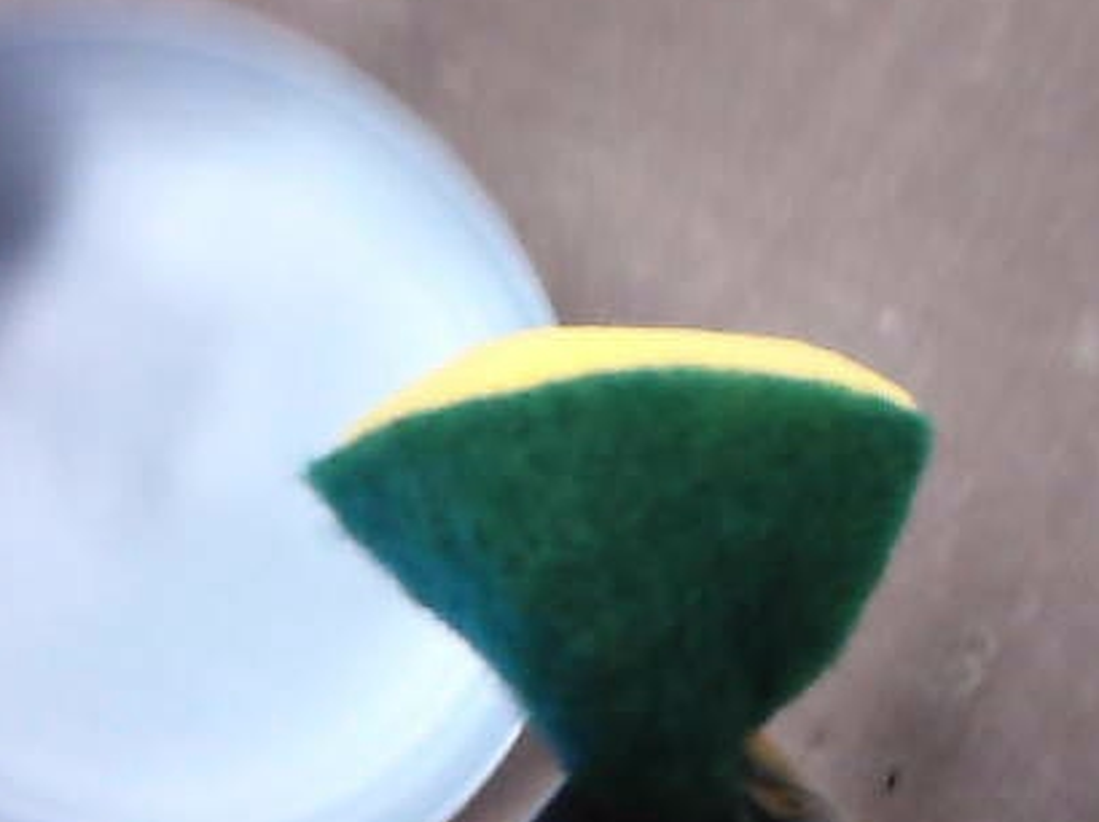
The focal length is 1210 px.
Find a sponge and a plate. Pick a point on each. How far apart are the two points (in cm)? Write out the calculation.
Sponge: at (648, 517), depth ~ 9.8 cm
Plate: at (124, 705), depth ~ 32.5 cm
Offset in the image plane ~ 15.4 cm
Depth offset = 32.5 - 9.8 = 22.7 cm
Total distance = sqrt(offset in the image plane**2 + depth offset**2) = sqrt(15.4**2 + 22.7**2) = 27.4 cm
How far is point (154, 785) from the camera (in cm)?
31.6
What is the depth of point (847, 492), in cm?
10.4
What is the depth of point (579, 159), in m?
0.453
